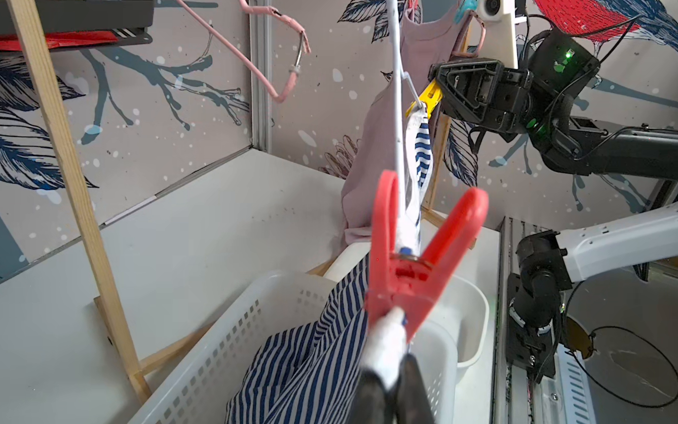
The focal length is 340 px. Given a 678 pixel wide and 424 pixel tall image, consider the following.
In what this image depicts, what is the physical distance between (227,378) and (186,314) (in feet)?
0.541

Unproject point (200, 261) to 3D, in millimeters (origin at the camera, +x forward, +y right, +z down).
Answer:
(637, -234, 76)

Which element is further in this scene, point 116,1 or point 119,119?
point 119,119

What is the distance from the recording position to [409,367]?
3.55 inches

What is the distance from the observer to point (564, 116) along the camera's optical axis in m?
0.379

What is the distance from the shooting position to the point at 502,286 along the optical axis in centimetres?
64.7

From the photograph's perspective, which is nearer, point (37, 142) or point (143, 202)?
point (37, 142)

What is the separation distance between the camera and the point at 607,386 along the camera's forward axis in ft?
1.592

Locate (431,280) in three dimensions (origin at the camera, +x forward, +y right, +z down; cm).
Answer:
(9.0, 2.5, 1.7)

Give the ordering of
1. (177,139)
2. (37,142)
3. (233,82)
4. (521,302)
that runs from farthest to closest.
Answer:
(233,82) → (177,139) → (37,142) → (521,302)

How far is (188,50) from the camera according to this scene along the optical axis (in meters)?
0.792

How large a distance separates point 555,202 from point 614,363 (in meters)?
0.366

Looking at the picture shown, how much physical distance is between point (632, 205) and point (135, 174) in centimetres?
108.8

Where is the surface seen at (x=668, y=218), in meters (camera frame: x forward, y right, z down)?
(0.398, 0.431, 0.009)

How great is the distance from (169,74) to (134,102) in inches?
3.74

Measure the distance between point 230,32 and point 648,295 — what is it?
1.098 m

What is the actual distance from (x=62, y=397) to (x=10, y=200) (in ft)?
1.071

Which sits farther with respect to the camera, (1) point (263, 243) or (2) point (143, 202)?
(2) point (143, 202)

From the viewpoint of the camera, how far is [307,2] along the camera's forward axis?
0.816 m

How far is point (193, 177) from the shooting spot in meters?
0.884

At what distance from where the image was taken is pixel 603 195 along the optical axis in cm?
71.5

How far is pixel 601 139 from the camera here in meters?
0.374

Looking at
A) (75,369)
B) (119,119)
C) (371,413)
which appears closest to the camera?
(371,413)
